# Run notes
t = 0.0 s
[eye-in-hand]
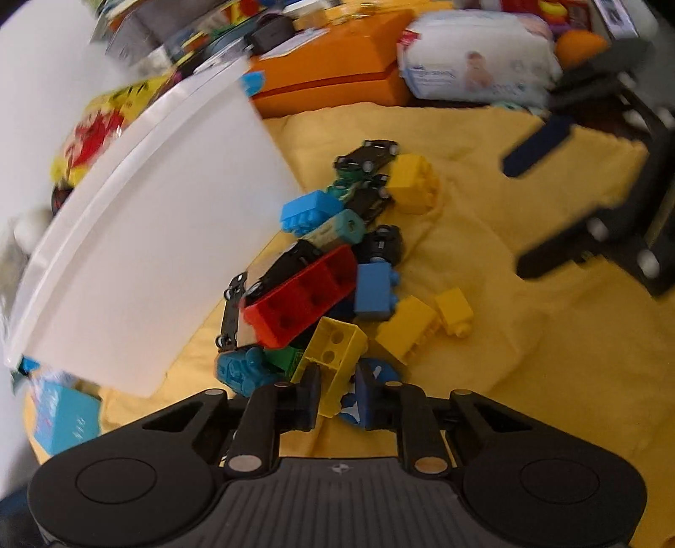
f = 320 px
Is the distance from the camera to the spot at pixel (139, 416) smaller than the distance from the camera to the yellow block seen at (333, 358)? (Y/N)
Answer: N.
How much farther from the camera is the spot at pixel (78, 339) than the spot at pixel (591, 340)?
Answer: 0.034m.
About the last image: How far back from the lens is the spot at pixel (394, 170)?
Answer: 0.199m.
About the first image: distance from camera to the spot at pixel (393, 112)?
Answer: 0.273m.
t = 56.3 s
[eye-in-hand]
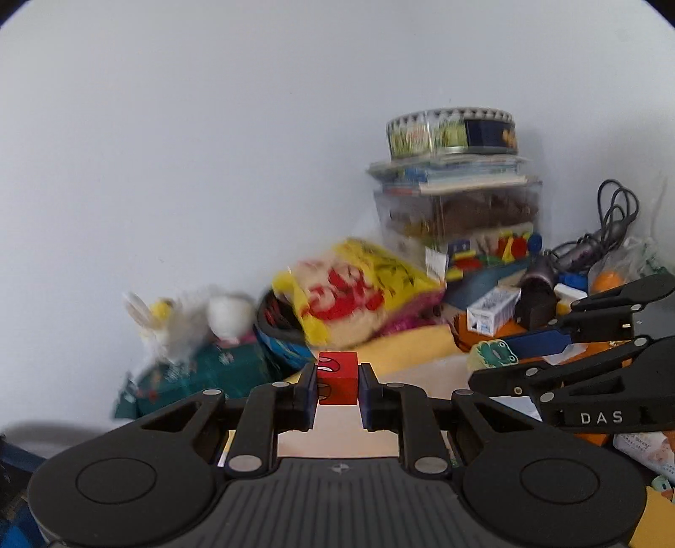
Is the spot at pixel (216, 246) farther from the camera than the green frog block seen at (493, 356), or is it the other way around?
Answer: The spot at pixel (216, 246).
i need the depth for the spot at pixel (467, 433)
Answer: 0.076m.
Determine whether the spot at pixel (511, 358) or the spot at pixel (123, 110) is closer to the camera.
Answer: The spot at pixel (511, 358).
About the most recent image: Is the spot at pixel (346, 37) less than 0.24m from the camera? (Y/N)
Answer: N.
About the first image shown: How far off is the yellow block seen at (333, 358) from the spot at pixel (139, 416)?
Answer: 0.197m.
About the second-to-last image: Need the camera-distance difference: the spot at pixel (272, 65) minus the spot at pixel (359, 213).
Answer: 0.092m.
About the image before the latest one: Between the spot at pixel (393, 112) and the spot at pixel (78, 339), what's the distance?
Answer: 0.337m.
